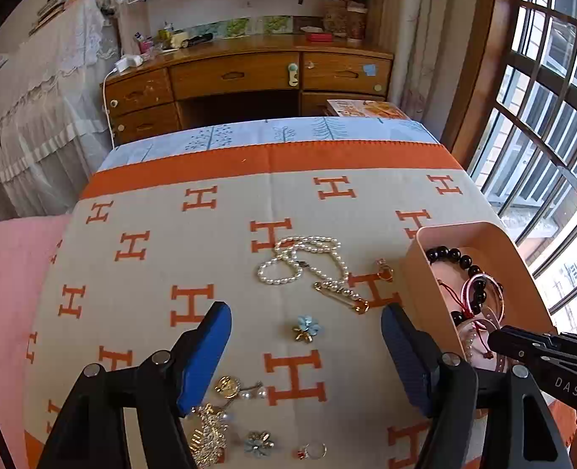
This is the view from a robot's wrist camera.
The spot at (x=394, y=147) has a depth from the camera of 15.4 inches.
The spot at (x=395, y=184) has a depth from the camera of 13.0 inches.
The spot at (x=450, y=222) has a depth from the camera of 11.1 inches.
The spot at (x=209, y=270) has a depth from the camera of 9.8 inches.
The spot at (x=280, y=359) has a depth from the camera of 7.6 inches.
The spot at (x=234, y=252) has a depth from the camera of 10.4 inches.
